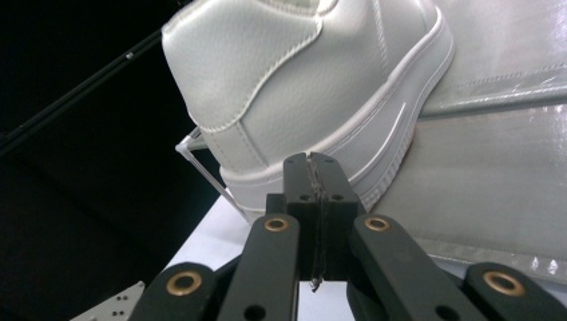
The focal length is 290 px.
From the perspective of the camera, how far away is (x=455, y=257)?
11.26 inches

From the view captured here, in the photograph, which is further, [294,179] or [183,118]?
[183,118]

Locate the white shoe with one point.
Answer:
(301,80)

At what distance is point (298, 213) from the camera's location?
3.09 inches

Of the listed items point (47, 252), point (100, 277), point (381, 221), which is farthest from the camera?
point (100, 277)

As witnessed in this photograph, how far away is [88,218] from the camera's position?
109.8 centimetres

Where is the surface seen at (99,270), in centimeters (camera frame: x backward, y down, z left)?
(-112.3, 43.1, 71.4)

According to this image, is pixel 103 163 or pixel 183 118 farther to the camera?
pixel 183 118

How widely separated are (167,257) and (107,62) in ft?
2.843

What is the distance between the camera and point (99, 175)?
1.122m

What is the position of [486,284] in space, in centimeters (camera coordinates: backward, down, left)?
(-5.2, 2.3, -3.7)

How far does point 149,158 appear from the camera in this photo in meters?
1.260

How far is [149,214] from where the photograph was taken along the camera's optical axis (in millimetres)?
1264

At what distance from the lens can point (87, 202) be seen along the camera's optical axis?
43.14 inches

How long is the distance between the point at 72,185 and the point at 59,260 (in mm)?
267

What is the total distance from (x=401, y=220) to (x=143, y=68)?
120.8 centimetres

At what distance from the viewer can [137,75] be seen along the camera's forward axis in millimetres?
1188

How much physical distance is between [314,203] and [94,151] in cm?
125.9
